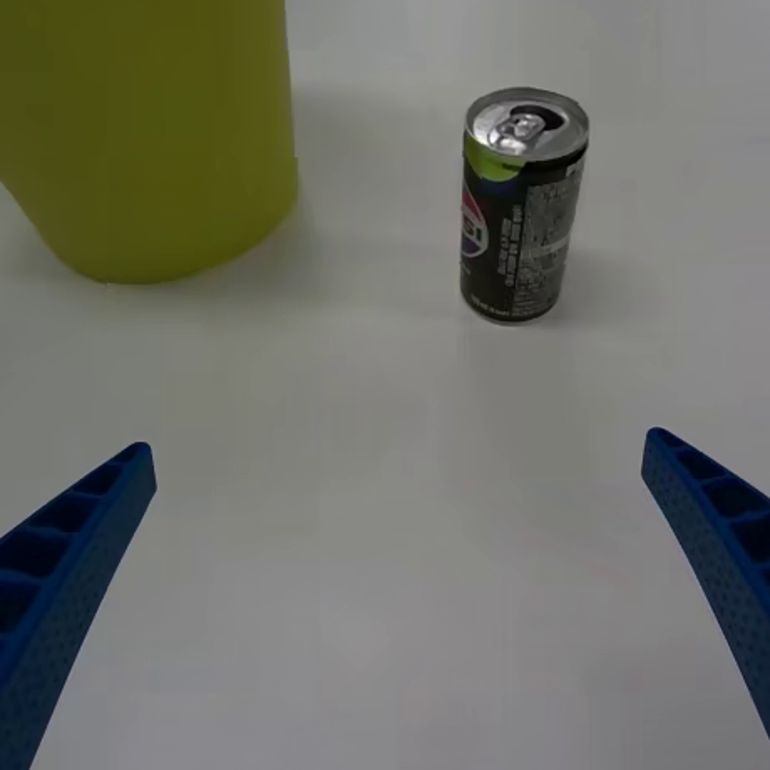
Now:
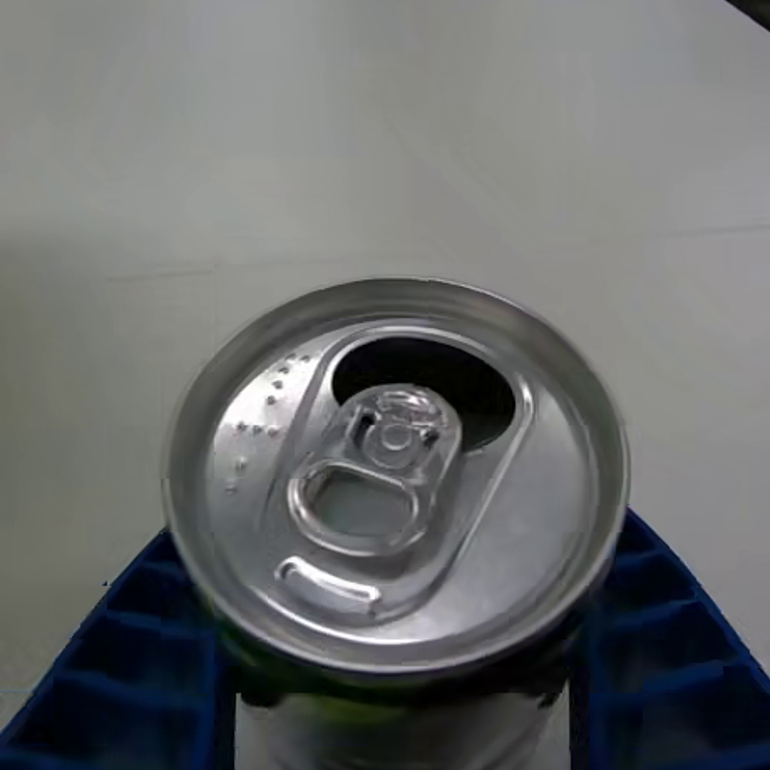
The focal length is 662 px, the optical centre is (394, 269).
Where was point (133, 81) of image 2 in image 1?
[382, 6]
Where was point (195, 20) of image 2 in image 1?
out of view
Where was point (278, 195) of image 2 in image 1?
[469, 83]
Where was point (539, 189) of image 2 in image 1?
[631, 96]
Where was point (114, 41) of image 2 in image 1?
out of view
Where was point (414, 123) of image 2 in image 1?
[561, 48]
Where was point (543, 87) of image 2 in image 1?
[657, 33]
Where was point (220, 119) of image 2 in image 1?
[437, 35]
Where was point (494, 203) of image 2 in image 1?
[600, 101]
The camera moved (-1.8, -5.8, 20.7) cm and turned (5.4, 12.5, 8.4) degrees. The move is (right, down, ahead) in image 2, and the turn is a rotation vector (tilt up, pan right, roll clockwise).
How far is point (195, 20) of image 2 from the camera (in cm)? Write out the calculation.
In image 1: out of view, so can't triangulate
Depth ~ 44.5 cm
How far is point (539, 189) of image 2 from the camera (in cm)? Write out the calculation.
In image 1: (631, 96)
Lens distortion: small
Corrected for the turn = (631, 96) rotated by (-5.4, -12.5, -8.4) degrees = (454, 148)
Disparity in x = 454 - 539 = -85 px
Pixels from centre = 454 - 394 = 60 px
Depth = (focal length * move right - pixels from centre * move ahead) / disparity = (662 * (-1.8) - 60 * 20.7) / (-85) = (-1191.6 - 1242) / (-85) = -2433.6 / (-85) = 28.6 cm
